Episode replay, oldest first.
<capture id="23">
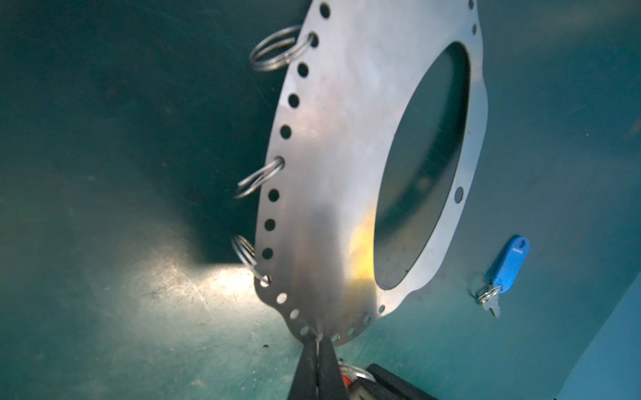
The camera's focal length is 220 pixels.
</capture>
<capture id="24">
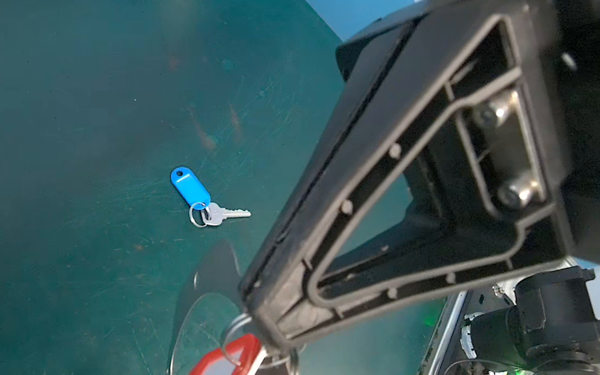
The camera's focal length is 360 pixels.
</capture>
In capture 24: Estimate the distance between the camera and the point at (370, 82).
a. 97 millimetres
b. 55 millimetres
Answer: a
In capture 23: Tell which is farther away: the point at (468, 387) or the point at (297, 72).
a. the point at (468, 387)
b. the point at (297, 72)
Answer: a
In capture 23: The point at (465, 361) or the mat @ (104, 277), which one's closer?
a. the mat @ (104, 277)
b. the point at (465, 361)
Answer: a
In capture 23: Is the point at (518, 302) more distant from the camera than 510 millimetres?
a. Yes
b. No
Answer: b
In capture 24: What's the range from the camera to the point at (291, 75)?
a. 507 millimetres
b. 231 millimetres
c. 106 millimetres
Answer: a
